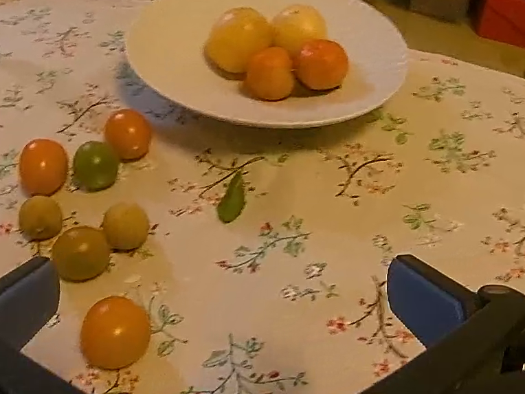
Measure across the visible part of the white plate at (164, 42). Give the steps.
Actual span ~ 20.7 cm
Edges: (126, 51), (407, 51)
Span in the image = 407 - 126 = 281 px
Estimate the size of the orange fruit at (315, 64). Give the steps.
Actual span ~ 3.7 cm
Edges: (296, 64), (348, 64)
Span in the image = 348 - 296 = 52 px
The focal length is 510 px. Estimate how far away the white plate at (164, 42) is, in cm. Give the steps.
Depth = focal length * actual span / span in the image = 510 * 20.7 / 281 = 37.6 cm
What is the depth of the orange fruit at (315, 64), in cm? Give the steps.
Depth = focal length * actual span / span in the image = 510 * 3.7 / 52 = 36.3 cm
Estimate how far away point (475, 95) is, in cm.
38.1
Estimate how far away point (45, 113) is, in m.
0.37
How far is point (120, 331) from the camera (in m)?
0.22
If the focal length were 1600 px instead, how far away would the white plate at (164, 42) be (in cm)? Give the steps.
Depth = focal length * actual span / span in the image = 1600 * 20.7 / 281 = 117.9 cm
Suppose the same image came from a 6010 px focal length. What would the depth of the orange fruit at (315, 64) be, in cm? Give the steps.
Depth = focal length * actual span / span in the image = 6010 * 3.7 / 52 = 427.6 cm
